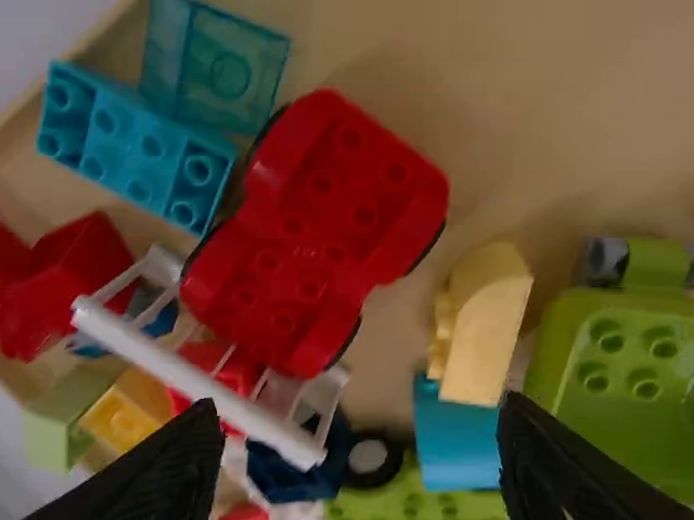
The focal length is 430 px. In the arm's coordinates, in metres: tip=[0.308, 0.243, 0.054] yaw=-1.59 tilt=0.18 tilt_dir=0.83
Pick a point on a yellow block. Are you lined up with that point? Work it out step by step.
Yellow block: at (480, 303)
Going straight down, the gripper lands at: (384, 288)
Error right in the picture ~ 0.032 m
Error up in the picture ~ 0.010 m, ignoring height (the point only appears below the landing spot because of the viewpoint)
Picture right, in the arm's axes = (cos(yaw), sin(yaw)) = (cos(-1.59), sin(-1.59)) = (-0.019, -1.000)
Picture up, in the arm's axes = (-sin(yaw), cos(yaw)) = (1.000, -0.019)
Move = error right * picture right + error up * picture up = 0.032 * (-0.019, -1.000) + 0.010 * (1.000, -0.019) = (0.009, -0.032) m
Goal = tip + move = (0.308, 0.243) + (0.009, -0.032) = (0.317, 0.211) m
Length of the move = sqrt(0.009**2 + (-0.032)**2) = 0.033 m
Lined up (within 0.02 m)? 0.033 >= 0.02, so no
